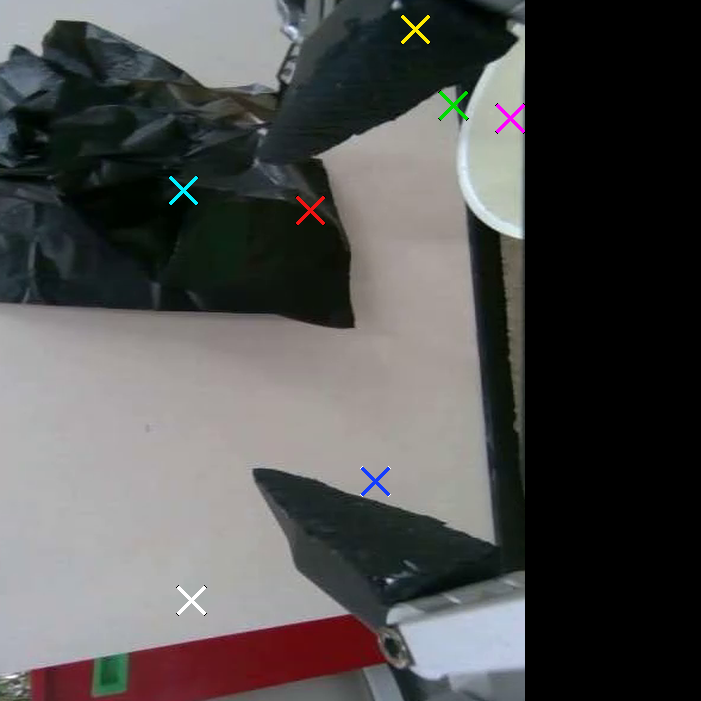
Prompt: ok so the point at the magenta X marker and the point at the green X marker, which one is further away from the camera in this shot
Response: the point at the green X marker

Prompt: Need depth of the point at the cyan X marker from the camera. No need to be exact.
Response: 475 millimeters

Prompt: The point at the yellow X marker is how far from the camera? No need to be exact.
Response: 76 millimeters

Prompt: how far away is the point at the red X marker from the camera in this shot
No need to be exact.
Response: 516 millimeters

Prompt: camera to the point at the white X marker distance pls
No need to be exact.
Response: 505 millimeters

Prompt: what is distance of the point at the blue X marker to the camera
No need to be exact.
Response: 603 millimeters

